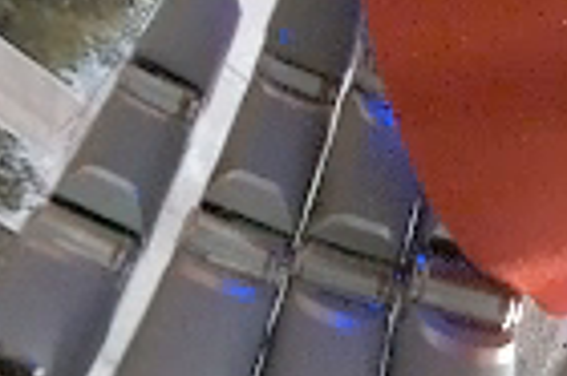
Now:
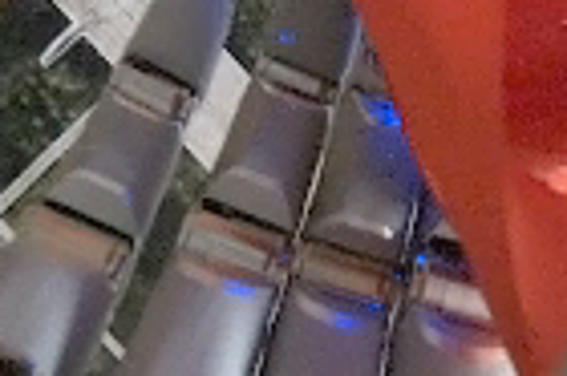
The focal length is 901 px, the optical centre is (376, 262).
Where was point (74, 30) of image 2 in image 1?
out of view
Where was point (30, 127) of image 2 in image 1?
out of view
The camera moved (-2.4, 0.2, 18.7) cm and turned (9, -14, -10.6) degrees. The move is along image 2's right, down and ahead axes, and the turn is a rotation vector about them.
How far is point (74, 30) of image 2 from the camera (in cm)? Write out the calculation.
Match in image 1: out of view, so can't triangulate
Depth by eye ≈ 39.0 cm
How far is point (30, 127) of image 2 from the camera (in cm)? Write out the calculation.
Match in image 1: out of view, so can't triangulate
Depth by eye ≈ 38.3 cm
